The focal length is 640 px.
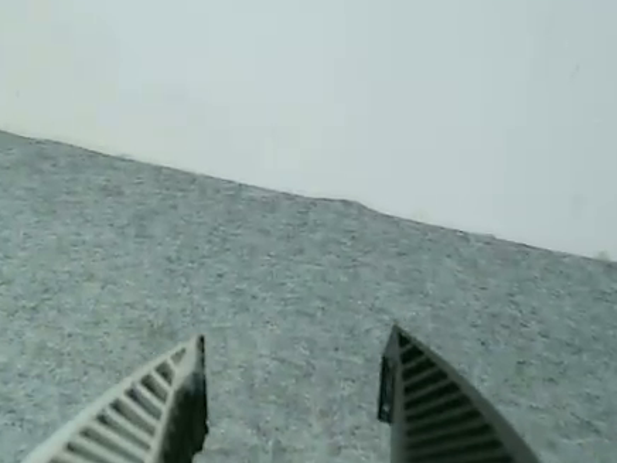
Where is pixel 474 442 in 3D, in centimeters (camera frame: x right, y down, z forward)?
(2.4, 3.0, 9.2)

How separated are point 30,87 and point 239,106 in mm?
183

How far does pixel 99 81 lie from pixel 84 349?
25.2 cm

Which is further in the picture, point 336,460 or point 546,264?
point 546,264

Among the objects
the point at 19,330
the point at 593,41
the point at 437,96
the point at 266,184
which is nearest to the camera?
the point at 19,330

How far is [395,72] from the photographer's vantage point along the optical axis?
17.44 inches

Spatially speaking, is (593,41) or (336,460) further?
(593,41)

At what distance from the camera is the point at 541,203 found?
46.2 centimetres

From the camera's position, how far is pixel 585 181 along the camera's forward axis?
44.7cm

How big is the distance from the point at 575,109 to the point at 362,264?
0.554ft

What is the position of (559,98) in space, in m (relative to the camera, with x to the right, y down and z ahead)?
(0.162, -0.086, 0.425)

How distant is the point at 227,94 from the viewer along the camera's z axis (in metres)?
0.480

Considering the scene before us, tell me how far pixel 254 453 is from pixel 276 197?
24.1 centimetres

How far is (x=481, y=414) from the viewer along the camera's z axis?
97 millimetres

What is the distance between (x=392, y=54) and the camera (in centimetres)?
43.7

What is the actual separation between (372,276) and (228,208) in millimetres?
123

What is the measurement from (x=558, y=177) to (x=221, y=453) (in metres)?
0.299

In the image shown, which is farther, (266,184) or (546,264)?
(266,184)

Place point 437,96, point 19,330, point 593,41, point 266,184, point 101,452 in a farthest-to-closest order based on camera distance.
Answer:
point 266,184 > point 437,96 > point 593,41 > point 19,330 > point 101,452

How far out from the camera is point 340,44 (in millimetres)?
442

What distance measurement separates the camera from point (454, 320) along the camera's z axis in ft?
1.279

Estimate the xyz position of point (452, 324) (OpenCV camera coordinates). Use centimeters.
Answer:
(8.5, 5.6, 38.6)

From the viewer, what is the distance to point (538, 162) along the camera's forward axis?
1.469 feet
